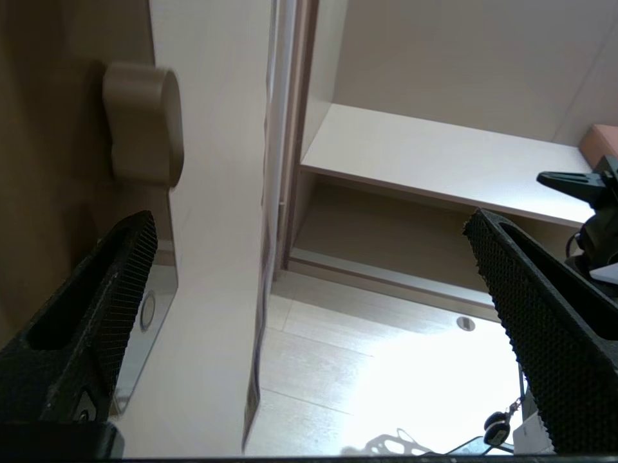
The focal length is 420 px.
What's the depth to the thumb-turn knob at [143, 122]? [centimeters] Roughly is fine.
Around 11 cm.
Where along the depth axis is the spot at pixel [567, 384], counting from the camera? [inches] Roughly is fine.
The spot at pixel [567, 384] sits about 3 in away.
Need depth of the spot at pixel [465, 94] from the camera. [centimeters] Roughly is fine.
Maybe 138 cm.
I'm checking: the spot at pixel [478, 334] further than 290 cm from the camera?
No.
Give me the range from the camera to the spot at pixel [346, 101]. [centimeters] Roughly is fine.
Its depth is about 148 cm.
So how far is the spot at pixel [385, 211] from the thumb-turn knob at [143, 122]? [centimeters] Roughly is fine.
I'd say 151 cm.
